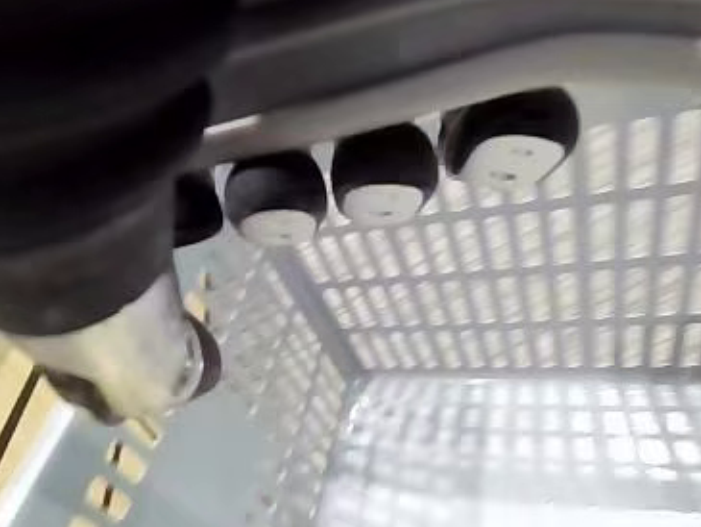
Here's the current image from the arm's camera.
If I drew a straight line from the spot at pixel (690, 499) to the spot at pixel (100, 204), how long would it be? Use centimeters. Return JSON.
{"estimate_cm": 33.5}
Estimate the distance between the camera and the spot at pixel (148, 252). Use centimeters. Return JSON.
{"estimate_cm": 7.0}
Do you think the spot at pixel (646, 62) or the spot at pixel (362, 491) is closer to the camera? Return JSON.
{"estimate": "spot at pixel (646, 62)"}
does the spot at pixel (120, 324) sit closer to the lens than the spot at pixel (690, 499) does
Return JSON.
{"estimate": true}
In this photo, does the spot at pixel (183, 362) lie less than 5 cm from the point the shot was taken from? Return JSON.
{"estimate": false}
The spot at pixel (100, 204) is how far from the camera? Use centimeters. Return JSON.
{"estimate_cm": 5.9}
